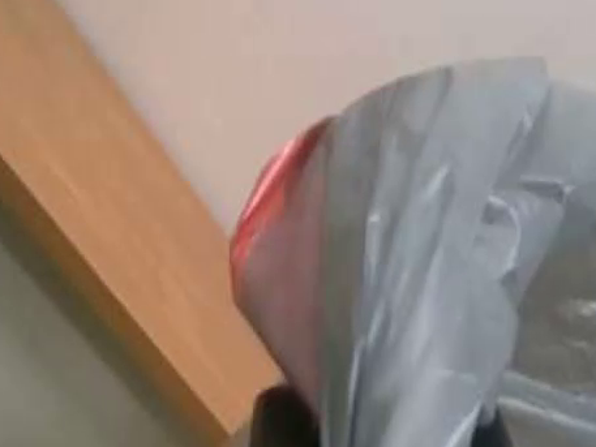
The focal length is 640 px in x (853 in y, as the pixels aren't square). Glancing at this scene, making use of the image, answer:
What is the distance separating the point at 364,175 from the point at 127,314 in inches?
9.32

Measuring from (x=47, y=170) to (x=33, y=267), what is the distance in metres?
0.04

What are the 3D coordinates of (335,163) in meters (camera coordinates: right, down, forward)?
(0.008, -0.009, 0.131)

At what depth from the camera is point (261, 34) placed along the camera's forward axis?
63.8 cm

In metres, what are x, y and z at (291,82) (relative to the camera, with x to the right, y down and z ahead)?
(-0.006, -0.104, 0.655)

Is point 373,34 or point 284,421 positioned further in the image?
point 373,34

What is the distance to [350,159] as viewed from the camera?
130mm

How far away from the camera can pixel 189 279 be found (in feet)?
1.52

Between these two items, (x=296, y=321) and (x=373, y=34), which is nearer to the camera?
(x=296, y=321)

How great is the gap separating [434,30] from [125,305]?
0.44m

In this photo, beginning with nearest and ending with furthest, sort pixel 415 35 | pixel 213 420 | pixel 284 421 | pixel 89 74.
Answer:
1. pixel 284 421
2. pixel 213 420
3. pixel 89 74
4. pixel 415 35

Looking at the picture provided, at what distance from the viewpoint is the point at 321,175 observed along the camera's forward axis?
13.4cm

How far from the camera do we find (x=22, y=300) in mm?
339

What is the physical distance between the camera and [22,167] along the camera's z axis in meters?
0.32

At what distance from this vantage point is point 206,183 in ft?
2.18

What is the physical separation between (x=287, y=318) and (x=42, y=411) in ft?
0.90

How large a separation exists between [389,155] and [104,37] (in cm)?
54.2

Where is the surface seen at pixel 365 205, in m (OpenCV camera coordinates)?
(0.013, -0.002, 0.122)

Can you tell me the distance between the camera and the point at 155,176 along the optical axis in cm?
55.7

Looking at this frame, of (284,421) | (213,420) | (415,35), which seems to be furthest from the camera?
(415,35)

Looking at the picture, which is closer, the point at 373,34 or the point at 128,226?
the point at 128,226

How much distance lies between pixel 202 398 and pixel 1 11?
24.5 centimetres

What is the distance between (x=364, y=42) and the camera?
65.6 centimetres
